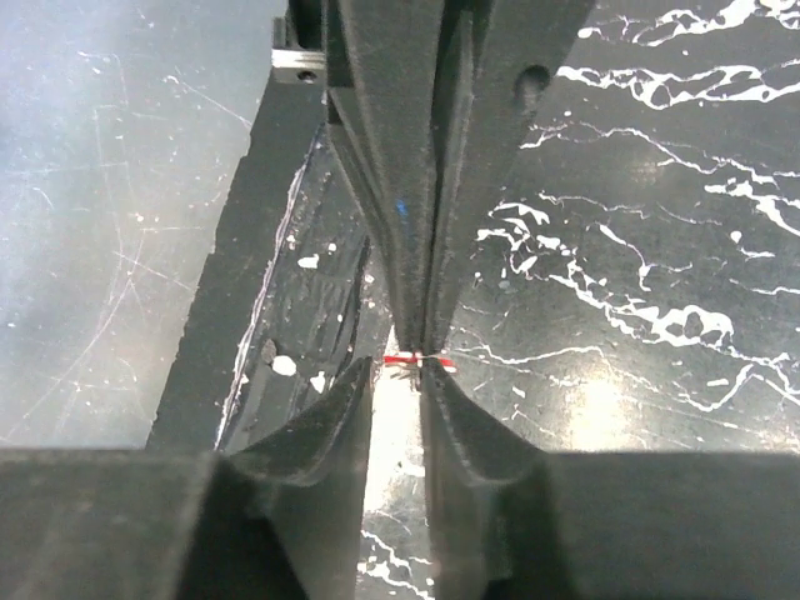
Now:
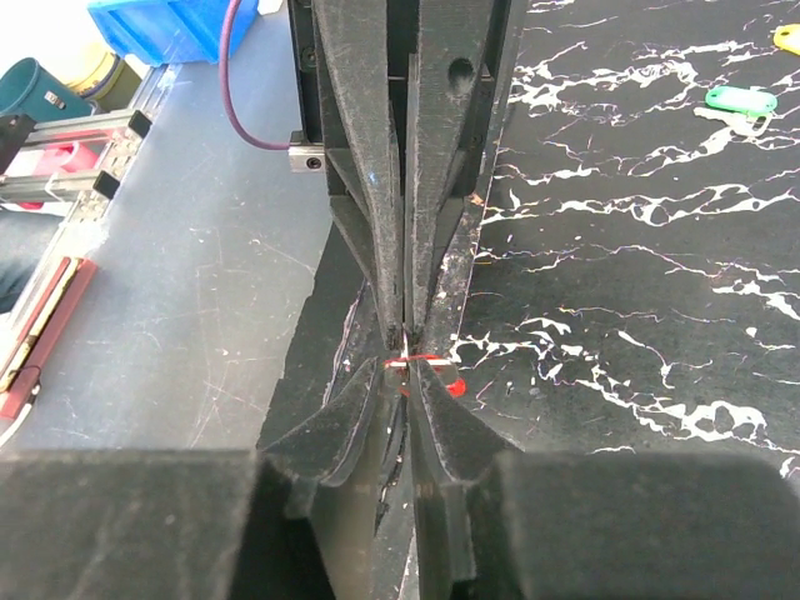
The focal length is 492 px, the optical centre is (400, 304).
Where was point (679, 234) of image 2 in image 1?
[679, 120]
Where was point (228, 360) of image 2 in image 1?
[143, 228]
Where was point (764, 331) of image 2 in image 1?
[748, 237]
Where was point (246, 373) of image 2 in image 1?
[168, 244]
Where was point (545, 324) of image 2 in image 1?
[522, 211]
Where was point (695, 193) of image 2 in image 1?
[704, 72]
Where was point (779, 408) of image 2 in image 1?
[748, 316]
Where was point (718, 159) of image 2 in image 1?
[735, 34]
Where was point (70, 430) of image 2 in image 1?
out of view
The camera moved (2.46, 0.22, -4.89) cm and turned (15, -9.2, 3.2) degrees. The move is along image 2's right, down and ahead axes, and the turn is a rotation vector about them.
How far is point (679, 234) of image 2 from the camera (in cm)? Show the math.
Match in image 1: (679, 120)
Lens distortion: small
Without the rotation = (679, 120) rotated by (-15, 9.2, -3.2) degrees = (762, 227)
Disparity in x = 762 - 679 = 83 px
Pixels from centre = 762 - 400 = 362 px
Depth = (focal length * move right - pixels from centre * move ahead) / disparity = (492 * 2.46 - 362 * (-4.89)) / 83 = (1210.32 - (-1770.18)) / 83 = 2980.5 / 83 = 35.9 cm
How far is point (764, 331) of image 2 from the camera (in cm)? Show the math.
Match in image 1: (748, 237)
Lens distortion: small
Without the rotation = (748, 237) rotated by (-15, 9.2, -3.2) degrees = (878, 342)
Disparity in x = 878 - 764 = 114 px
Pixels from centre = 878 - 400 = 478 px
Depth = (focal length * move right - pixels from centre * move ahead) / disparity = (492 * 2.46 - 478 * (-4.89)) / 114 = (1210.32 - (-2337.42)) / 114 = 3547.74 / 114 = 31.1 cm
